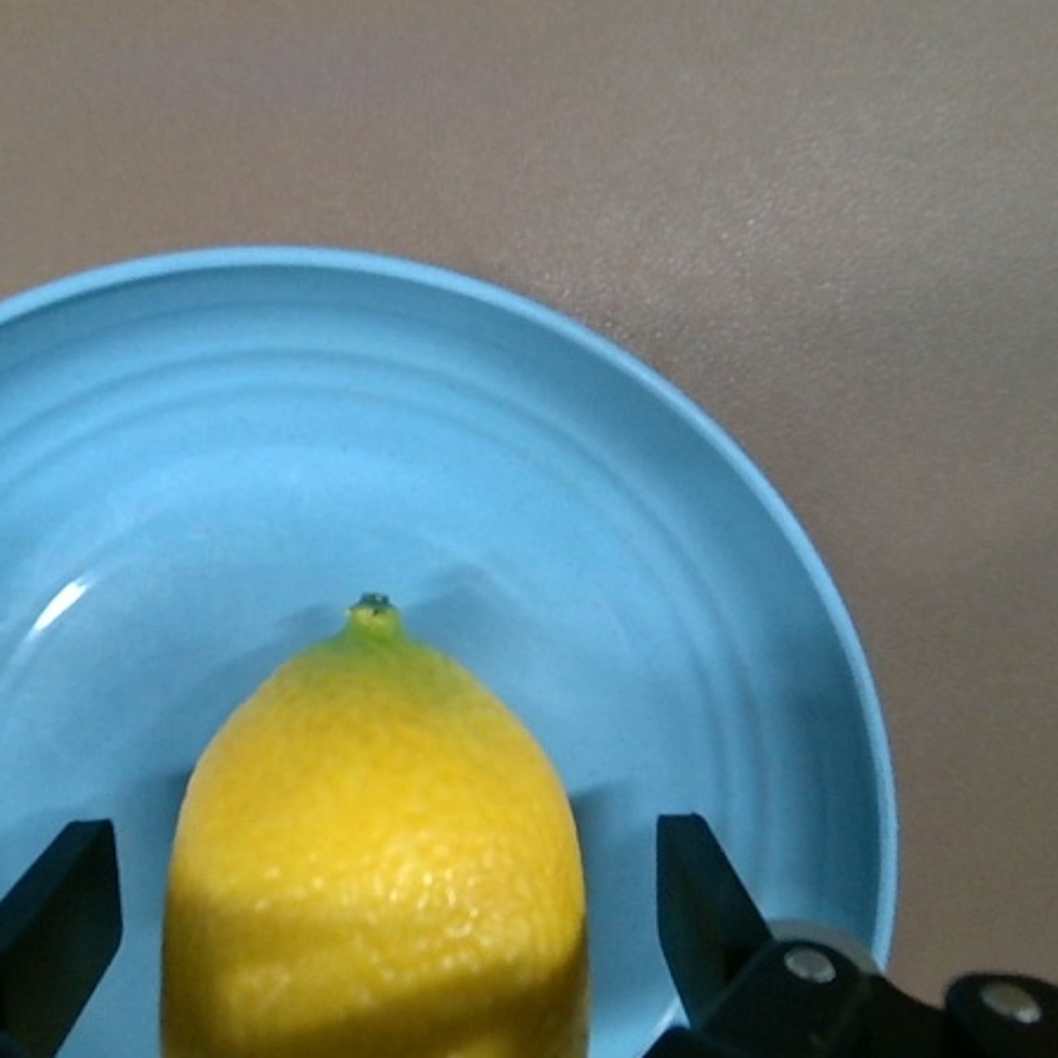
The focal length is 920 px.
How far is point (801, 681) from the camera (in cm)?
15.3
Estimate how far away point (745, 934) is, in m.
0.114
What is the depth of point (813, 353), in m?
0.167
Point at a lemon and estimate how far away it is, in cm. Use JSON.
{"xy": [379, 889], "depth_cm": 10.6}
